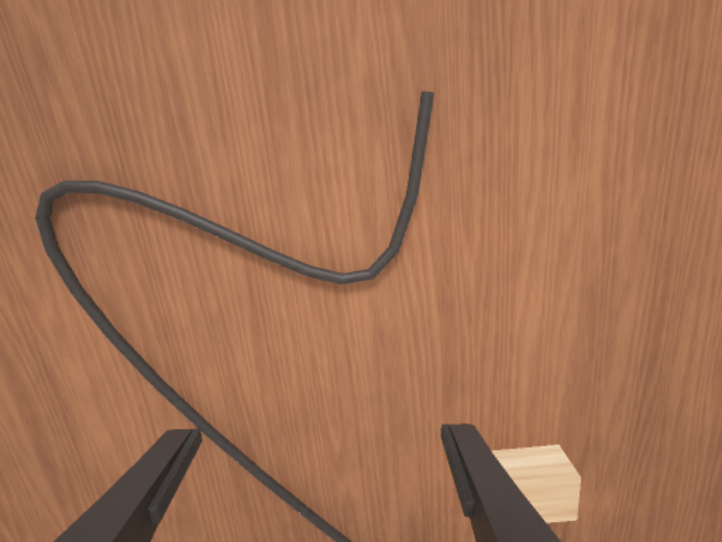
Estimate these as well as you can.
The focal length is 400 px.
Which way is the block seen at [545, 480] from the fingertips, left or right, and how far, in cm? 10.0 centimeters to the right
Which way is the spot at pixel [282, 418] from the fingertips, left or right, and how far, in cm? 2.8 centimeters to the left
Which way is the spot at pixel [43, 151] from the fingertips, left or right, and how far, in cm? 11.6 centimeters to the left
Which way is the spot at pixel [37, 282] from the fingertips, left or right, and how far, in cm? 13.2 centimeters to the left
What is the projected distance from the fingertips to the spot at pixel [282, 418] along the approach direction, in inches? 3.2 inches
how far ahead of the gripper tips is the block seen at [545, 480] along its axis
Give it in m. 0.059 meters
